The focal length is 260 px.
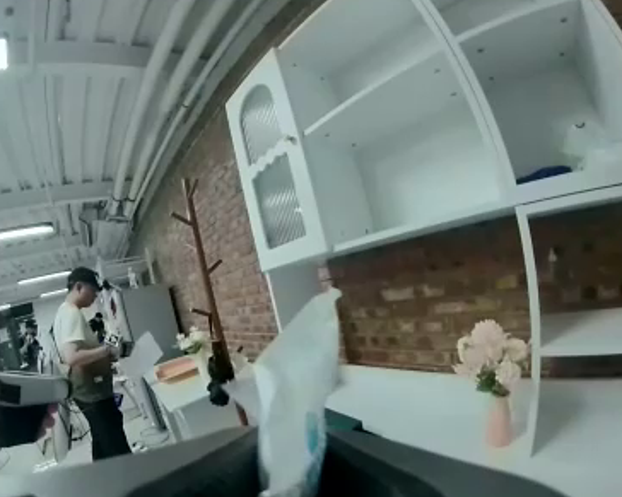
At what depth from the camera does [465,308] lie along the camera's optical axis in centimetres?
71.8

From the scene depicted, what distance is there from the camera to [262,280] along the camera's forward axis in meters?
1.401

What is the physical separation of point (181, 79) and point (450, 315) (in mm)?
1798

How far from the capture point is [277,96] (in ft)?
2.361

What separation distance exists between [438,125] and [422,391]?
77.8cm

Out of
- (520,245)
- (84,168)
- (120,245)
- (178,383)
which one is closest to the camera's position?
(520,245)

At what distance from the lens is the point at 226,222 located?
63.00 inches

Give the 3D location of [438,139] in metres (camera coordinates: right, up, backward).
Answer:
(0.347, 0.306, -0.676)

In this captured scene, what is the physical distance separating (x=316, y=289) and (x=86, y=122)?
7.965 ft

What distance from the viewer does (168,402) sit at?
1.054 meters

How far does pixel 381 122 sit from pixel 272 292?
61.0 centimetres

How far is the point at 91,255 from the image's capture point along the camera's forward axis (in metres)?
3.762

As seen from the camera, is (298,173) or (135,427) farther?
(135,427)

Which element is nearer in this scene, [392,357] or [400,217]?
[400,217]

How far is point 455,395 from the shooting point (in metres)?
0.624

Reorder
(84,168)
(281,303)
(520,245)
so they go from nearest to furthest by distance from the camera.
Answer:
(520,245) < (281,303) < (84,168)

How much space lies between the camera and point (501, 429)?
1.359ft

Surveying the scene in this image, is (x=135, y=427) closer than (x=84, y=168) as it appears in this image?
Yes

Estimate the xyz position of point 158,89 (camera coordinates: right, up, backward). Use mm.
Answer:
(-1020, 1157, -1539)

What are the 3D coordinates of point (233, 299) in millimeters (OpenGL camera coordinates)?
(-518, -334, -1642)

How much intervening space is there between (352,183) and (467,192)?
0.324 meters

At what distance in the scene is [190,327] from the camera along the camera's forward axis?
90.42 inches

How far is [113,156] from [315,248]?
2.843 metres
